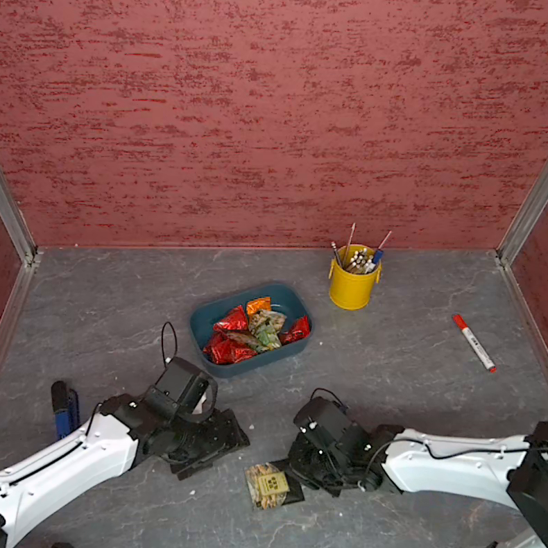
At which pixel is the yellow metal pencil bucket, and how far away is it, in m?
(353, 272), 1.037 m
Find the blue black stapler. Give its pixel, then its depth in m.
(65, 400), 0.946 m
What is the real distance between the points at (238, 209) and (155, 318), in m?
0.32
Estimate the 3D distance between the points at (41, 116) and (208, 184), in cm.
36.1
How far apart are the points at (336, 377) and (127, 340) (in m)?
0.44
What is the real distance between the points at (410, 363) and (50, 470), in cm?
75.4
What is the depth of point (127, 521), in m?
0.84
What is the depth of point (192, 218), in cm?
120.0
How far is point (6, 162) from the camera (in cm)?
108.0
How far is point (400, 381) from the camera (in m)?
1.01
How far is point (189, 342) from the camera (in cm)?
100.5
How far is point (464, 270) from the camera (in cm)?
120.8
